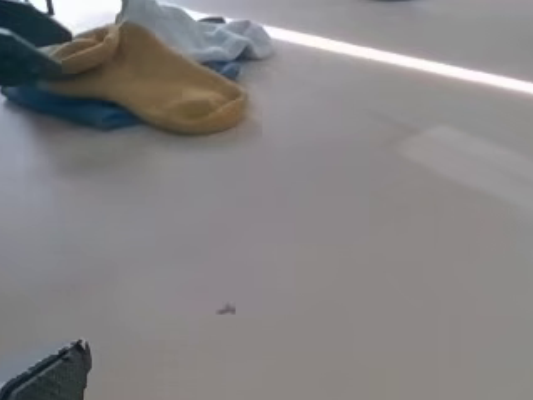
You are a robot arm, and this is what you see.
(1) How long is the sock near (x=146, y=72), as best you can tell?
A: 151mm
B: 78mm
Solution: A
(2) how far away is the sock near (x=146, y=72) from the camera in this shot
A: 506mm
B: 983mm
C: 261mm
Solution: A
